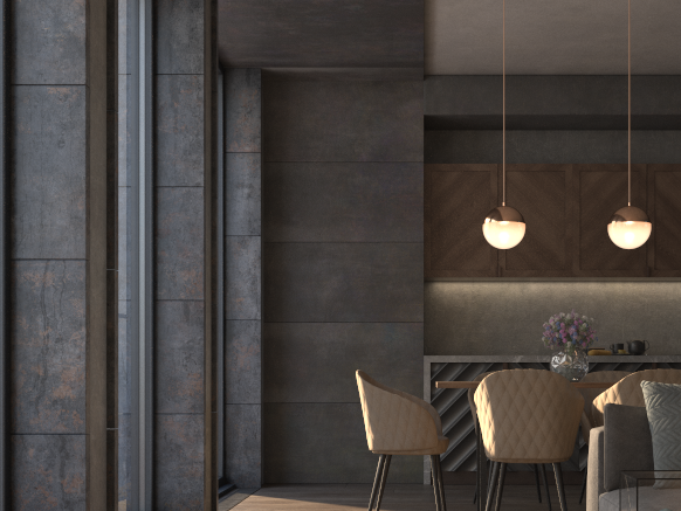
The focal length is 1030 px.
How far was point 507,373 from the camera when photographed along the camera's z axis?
4.86 metres

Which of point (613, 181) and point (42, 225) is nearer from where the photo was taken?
point (42, 225)

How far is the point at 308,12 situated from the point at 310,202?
172 cm

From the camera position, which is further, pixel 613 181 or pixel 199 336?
pixel 613 181

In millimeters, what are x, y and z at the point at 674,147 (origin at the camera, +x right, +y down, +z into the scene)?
(2651, -857, 8171)

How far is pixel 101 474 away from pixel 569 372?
274cm

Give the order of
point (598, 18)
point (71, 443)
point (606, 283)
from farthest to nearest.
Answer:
point (606, 283)
point (598, 18)
point (71, 443)

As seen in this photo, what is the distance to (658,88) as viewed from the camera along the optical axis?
7.74 metres

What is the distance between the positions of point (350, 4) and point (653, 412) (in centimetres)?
340

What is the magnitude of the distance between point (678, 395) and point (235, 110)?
4.52 meters

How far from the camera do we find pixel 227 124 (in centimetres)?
763

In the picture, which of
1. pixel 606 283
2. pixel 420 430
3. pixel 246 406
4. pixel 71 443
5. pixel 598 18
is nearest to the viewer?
pixel 71 443

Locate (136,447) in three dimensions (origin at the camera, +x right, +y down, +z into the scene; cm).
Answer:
(-104, 98, 528)

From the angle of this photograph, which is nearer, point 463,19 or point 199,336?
point 199,336

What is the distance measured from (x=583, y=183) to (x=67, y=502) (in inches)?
209

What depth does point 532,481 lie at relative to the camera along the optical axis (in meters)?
7.41

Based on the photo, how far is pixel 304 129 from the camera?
312 inches

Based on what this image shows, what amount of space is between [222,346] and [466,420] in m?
1.84

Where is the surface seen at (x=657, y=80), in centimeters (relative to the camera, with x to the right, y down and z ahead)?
(236, -131, 775)

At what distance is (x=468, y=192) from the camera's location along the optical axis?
26.0 ft

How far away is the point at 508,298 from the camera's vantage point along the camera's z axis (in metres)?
8.14

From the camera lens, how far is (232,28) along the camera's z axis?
6.84 meters

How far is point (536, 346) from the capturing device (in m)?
8.07
